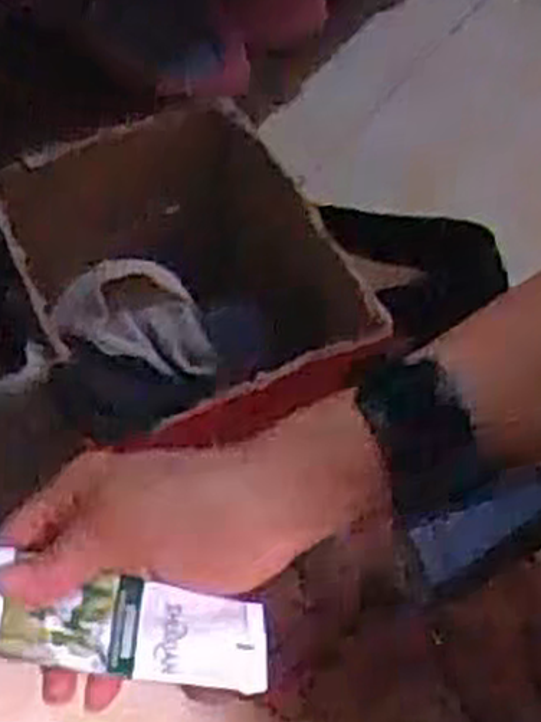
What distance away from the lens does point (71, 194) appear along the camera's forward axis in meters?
0.650

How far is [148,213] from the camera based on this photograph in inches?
27.40

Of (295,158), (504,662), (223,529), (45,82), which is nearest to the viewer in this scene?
(223,529)

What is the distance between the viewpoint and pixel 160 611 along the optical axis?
44.5 centimetres

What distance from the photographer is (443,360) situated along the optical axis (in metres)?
0.445

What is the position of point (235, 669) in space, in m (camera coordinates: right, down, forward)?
(-0.014, 0.120, 0.427)

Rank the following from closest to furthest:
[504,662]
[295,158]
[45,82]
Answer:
[504,662] < [45,82] < [295,158]

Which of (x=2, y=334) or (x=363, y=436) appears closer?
(x=363, y=436)

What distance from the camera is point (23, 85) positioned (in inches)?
26.91

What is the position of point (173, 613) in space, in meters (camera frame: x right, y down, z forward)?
(-0.039, 0.102, 0.446)

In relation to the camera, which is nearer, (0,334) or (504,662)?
(504,662)

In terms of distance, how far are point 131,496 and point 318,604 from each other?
0.192 metres

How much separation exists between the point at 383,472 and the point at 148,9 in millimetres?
450

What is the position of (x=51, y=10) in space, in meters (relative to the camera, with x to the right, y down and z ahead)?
(-0.121, -0.190, 0.636)

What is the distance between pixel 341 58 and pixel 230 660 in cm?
66.4

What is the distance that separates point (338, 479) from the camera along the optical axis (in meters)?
0.425

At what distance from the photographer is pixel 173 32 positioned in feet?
2.653

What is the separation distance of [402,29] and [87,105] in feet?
1.415

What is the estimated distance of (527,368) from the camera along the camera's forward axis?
448 millimetres

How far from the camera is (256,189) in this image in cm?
72.6

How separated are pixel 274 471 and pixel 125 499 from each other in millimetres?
57

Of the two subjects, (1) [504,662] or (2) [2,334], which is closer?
(1) [504,662]

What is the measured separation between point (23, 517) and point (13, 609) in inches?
1.68
